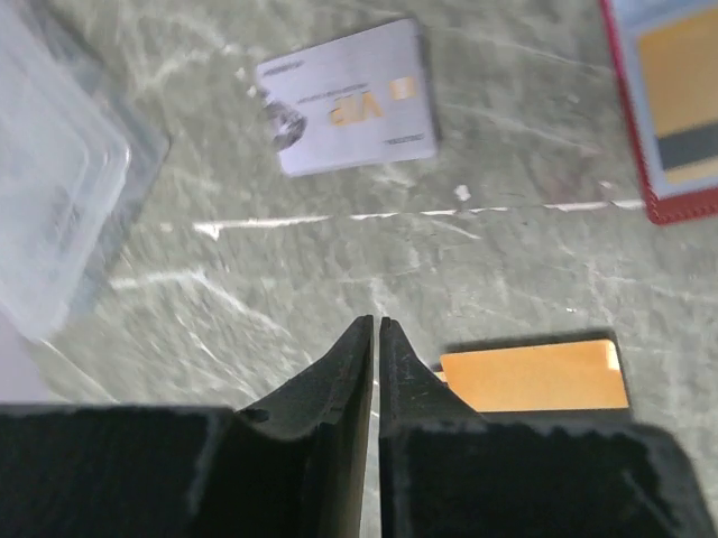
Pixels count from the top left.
How broad is the gold VIP card at pixel [343, 89]? (Unit: centimeters)
5.5
Depth to the gold VIP card at pixel [343, 89], please. (Unit: centimeters)
22.2
